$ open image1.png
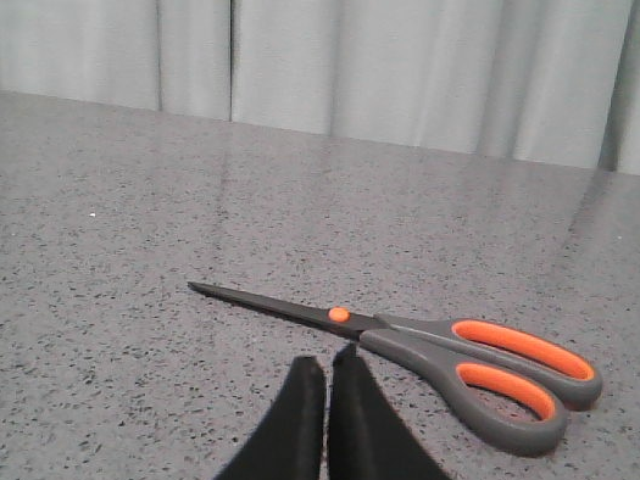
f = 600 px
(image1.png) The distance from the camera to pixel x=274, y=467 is 8 centimetres.
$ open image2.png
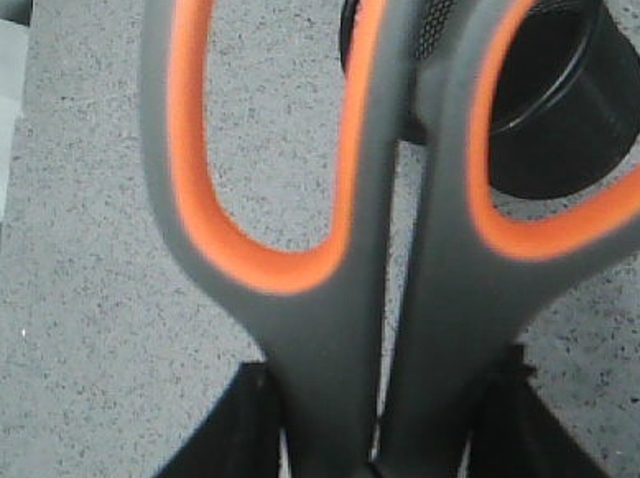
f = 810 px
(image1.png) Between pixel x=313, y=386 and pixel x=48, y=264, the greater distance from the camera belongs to pixel x=48, y=264.
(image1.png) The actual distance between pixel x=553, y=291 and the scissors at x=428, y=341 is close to 12 centimetres.
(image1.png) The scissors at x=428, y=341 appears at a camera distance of 29 centimetres.
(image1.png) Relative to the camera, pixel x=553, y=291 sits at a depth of 37 centimetres.
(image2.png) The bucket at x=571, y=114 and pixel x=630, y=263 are 8 centimetres apart.
